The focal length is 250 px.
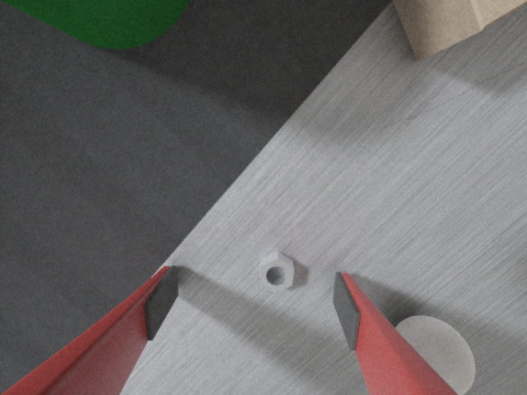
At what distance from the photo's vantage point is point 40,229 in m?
0.128

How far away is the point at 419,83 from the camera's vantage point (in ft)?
0.358

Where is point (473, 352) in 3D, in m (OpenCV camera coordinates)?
(0.117, 0.086, 0.141)

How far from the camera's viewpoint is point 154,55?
0.108m

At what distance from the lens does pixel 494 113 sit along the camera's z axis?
0.111 m

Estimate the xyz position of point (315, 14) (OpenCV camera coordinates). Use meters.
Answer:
(0.021, -0.075, 0.104)

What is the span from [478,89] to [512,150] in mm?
33

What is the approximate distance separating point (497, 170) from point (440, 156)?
2.8 cm

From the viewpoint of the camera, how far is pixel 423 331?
11.6 cm

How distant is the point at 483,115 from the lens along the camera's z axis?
112 mm

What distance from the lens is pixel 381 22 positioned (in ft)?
0.341

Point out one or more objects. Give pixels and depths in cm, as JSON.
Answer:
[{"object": "nut", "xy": [277, 279], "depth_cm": 12.8}, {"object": "bulb", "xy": [440, 349], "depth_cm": 10.9}]

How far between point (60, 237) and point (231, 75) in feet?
0.385

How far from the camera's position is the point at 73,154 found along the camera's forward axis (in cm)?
11.9
